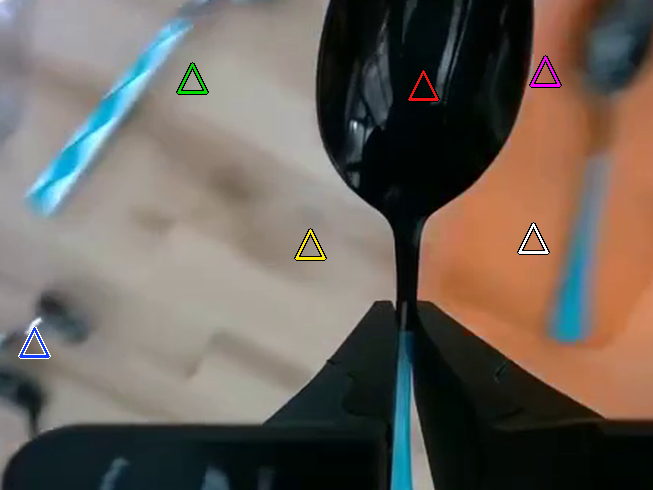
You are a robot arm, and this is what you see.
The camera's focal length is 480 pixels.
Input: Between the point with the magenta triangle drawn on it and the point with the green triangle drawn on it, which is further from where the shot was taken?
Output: The point with the green triangle drawn on it.
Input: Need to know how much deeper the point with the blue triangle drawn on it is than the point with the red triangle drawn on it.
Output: Approximately 8.7 in.
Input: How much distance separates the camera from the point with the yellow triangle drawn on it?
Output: Approximately 9.7 in.
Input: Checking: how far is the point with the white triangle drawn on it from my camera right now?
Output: Approximately 8.8 in.
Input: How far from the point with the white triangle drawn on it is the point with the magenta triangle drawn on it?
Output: Approximately 3.0 in.
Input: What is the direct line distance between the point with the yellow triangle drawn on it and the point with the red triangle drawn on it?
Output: Approximately 6.8 in.
